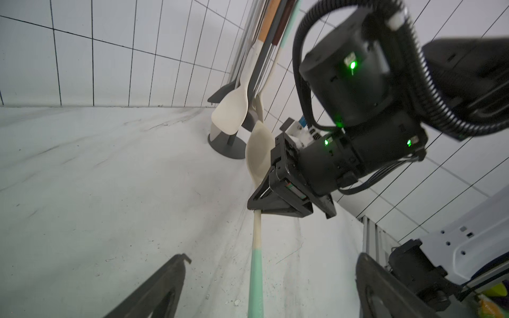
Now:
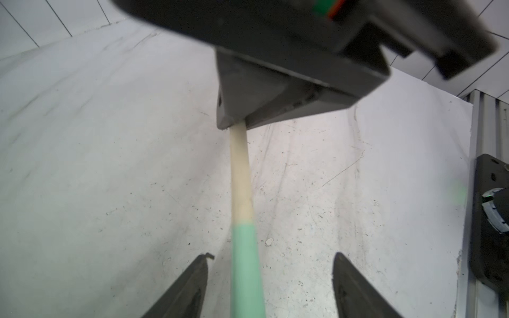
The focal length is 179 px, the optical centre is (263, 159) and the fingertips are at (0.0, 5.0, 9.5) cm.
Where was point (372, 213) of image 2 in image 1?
[306, 289]
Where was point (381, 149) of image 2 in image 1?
[313, 243]
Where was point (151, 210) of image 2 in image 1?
[146, 263]
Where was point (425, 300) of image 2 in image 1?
out of view
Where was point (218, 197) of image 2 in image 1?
[201, 260]
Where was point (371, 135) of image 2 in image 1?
[307, 233]
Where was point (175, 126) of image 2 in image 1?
[174, 197]
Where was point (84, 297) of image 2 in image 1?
out of view
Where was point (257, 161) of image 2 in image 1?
[233, 237]
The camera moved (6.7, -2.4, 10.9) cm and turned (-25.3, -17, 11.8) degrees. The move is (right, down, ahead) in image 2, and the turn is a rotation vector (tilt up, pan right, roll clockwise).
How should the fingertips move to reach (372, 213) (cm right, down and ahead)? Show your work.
Same point in image 1: (306, 289)
Lens distortion: small, but non-square pixels can throw off triangulation
Estimated depth ≈ 21.8 cm
Right of the camera ≈ 13.3 cm
Down from the camera ≈ 6.2 cm
Offset = (right, down, depth) - fingertips = (13.3, 6.2, 21.8) - (0.0, 5.0, 9.5) = (13.3, 1.2, 12.3) cm
Between the fingers? no
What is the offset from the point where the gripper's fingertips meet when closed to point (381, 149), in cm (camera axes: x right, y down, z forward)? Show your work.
Same point in image 1: (313, 243)
Lens distortion: small
Corrected for the turn = (313, 243) rotated by (25.3, 17, -11.8) degrees = (379, 146)
Disparity in y = 146 - 149 = -3 px, too small to triangulate
Estimated depth ≈ 27.1 cm
Right of the camera = (x - centre x) · depth / focal length = (381 - 263) · 27.1 / 179 = 17.9 cm
Down from the camera = (y - centre y) · depth / focal length = (149 - 159) · 27.1 / 179 = -1.5 cm
Offset = (right, down, depth) - fingertips = (17.9, -1.5, 27.1) - (0.0, 5.0, 9.5) = (17.9, -6.5, 17.6) cm
Between the fingers? no
